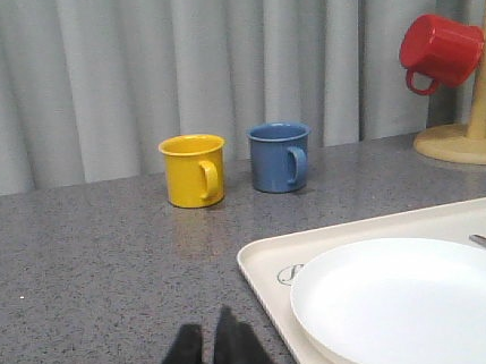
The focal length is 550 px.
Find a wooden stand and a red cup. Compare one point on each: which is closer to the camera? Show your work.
Wooden stand: at (478, 142), depth ≈ 73.4 cm
Red cup: at (442, 49), depth ≈ 65.1 cm
Comparison: 65.1 < 73.4
Answer: red cup
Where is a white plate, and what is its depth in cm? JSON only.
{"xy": [429, 318], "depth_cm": 40.6}
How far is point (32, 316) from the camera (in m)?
0.46
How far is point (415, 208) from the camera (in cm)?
59.5
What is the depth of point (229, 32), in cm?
73.1
